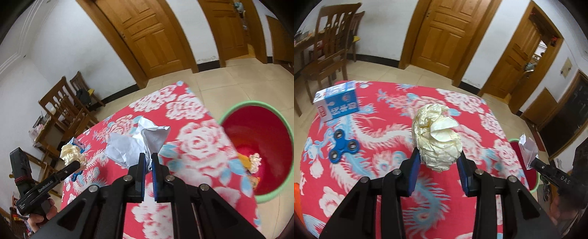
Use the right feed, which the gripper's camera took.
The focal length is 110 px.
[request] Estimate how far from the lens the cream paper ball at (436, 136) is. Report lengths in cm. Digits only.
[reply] 11
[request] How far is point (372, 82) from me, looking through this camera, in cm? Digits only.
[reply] 30
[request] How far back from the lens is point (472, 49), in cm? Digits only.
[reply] 126
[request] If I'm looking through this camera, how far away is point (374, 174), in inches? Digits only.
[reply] 6
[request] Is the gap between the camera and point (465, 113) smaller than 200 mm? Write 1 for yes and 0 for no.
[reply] 0
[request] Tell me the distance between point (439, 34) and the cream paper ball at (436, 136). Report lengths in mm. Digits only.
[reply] 1819
